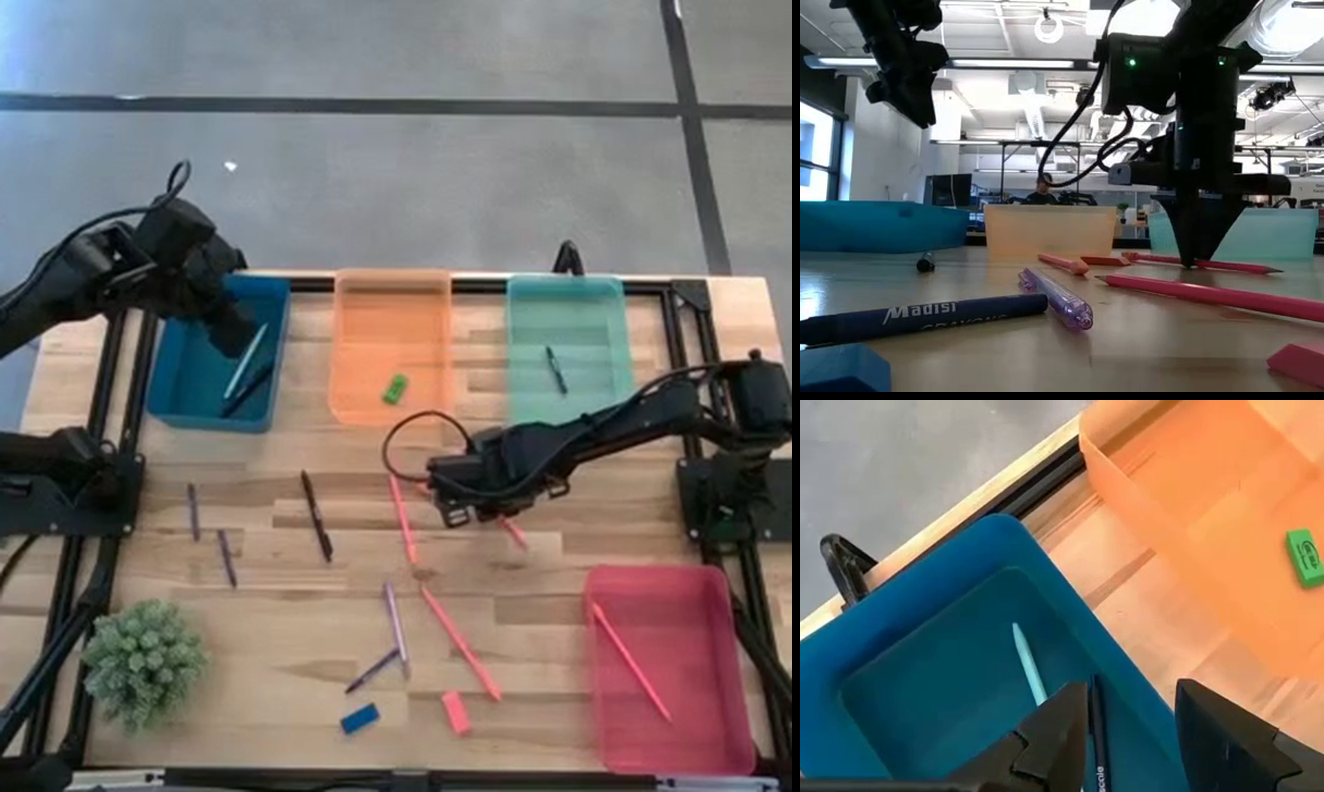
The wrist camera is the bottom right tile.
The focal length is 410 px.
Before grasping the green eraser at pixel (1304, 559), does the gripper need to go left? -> Nope
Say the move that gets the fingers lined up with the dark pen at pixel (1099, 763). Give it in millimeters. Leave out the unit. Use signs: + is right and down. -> [-12, 136]
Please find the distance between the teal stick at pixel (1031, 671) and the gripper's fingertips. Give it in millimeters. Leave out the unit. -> 203
